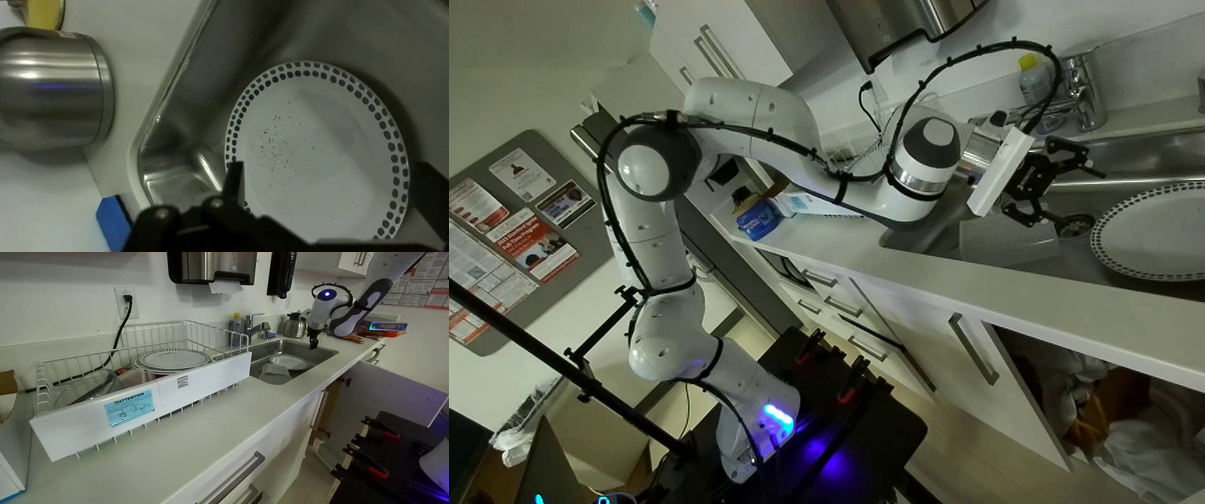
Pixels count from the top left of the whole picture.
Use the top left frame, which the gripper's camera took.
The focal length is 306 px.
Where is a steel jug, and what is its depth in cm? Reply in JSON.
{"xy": [52, 89], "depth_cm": 37.3}
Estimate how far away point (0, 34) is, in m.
0.38
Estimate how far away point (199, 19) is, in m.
0.33
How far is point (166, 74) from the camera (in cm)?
37.4
